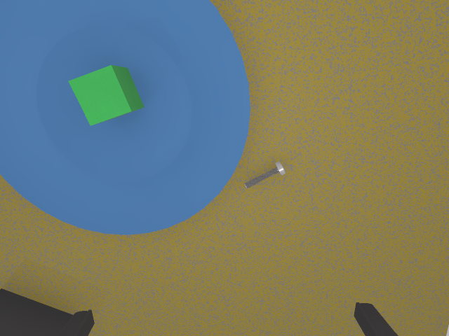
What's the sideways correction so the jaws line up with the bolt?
Right 37 millimetres
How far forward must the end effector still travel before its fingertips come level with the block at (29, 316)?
Around 115 millimetres
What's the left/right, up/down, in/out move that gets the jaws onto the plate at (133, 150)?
Left 72 millimetres; up 36 millimetres; forward 127 millimetres
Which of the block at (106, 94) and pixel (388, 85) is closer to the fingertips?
The block at (106, 94)
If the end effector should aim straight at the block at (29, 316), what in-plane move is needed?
Left 185 millimetres; down 125 millimetres
